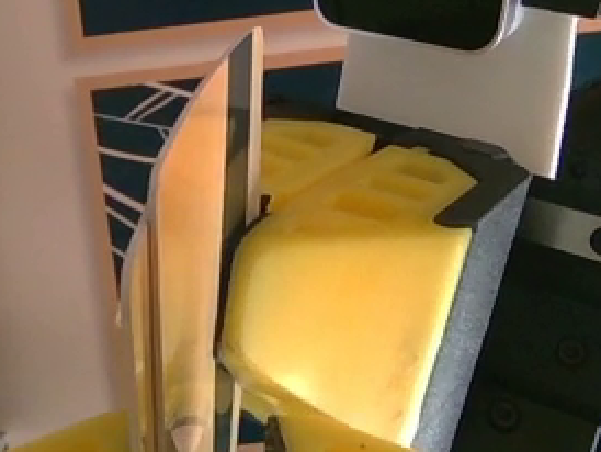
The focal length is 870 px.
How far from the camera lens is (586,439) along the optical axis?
0.572 ft

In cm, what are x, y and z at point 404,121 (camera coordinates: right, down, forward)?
(2.2, -2.3, 19.1)

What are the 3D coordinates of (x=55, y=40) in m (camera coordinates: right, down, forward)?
(-0.191, -0.144, 0.653)

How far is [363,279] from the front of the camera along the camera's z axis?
0.391ft

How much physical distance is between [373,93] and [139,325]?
0.123m

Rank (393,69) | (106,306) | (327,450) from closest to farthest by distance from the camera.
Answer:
(327,450) < (393,69) < (106,306)

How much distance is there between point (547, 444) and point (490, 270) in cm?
4.9

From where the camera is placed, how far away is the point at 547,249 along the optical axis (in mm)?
186

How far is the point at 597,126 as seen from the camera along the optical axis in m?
0.251

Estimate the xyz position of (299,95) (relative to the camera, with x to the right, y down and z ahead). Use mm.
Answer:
(-1, -104, 684)

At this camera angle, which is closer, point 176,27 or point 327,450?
point 327,450

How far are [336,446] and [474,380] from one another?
10.4cm

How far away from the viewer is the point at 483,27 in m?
0.176

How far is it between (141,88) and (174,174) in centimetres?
60.6

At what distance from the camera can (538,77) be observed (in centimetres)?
18.1

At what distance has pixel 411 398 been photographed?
12.5 centimetres

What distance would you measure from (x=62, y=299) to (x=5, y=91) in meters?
0.175

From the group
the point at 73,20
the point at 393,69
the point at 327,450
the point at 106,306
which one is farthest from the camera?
the point at 106,306

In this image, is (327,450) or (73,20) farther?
(73,20)

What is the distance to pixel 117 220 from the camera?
693mm

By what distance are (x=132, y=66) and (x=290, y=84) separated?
0.411 feet

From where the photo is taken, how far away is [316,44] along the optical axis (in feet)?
2.218

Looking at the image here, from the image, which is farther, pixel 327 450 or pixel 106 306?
pixel 106 306
